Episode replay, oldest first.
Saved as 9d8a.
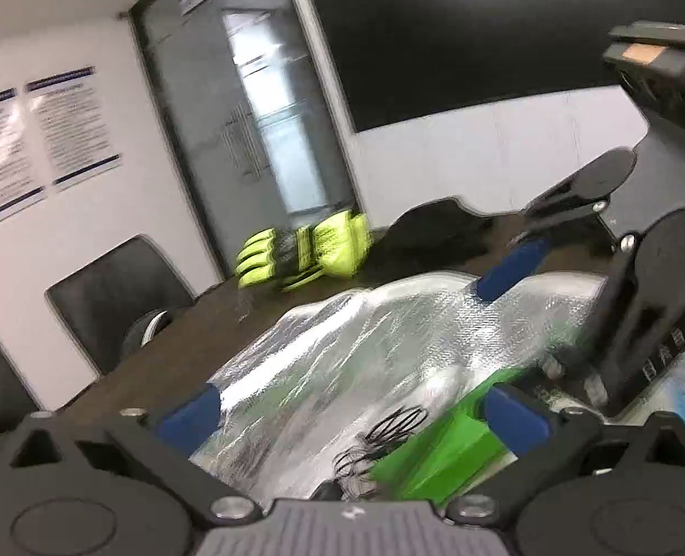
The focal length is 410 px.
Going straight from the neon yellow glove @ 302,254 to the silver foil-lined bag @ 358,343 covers 0.50 m.
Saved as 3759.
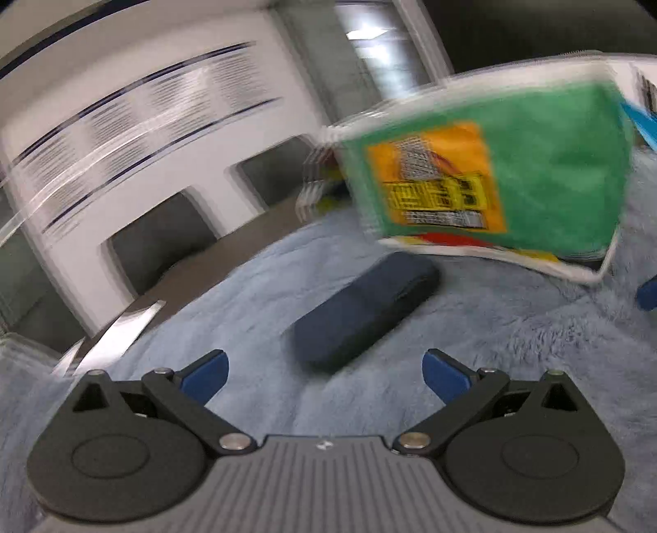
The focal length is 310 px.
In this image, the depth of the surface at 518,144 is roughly 0.15 m.
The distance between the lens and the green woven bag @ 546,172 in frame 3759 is 0.14 m.
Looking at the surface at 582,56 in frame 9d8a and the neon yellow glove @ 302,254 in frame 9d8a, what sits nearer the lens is the neon yellow glove @ 302,254 in frame 9d8a.
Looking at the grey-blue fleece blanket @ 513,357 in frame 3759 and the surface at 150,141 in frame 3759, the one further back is the surface at 150,141 in frame 3759.
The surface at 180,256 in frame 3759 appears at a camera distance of 1.12 m.
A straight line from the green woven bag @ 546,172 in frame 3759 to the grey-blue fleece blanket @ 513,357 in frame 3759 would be 0.11 m long.
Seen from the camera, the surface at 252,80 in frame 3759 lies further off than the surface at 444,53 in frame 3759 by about 0.87 m.
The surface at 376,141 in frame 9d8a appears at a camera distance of 2.24 m.
